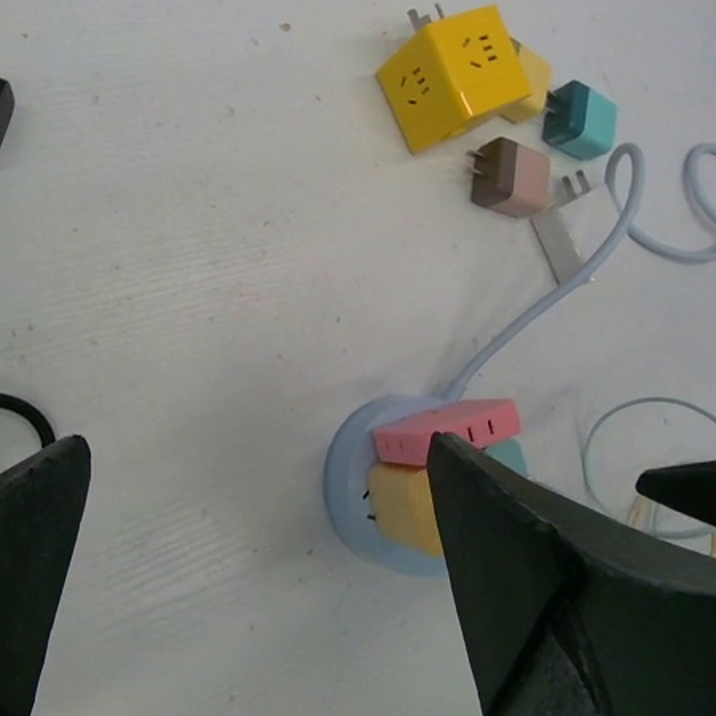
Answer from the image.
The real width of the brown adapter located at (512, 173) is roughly 51 mm.
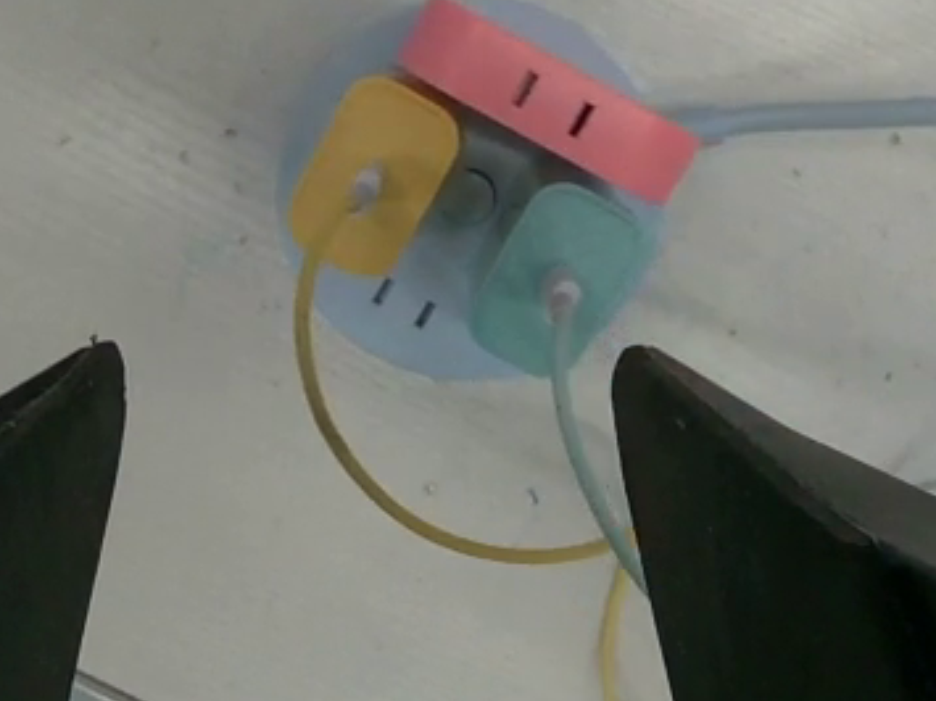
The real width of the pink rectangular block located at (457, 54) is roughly 16 mm.
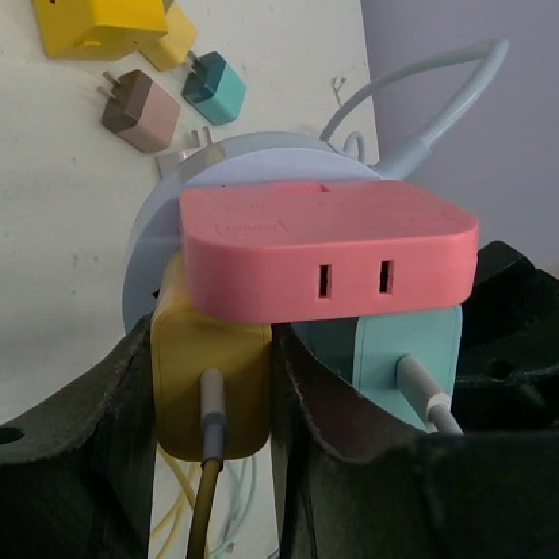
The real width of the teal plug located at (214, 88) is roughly 51 mm.
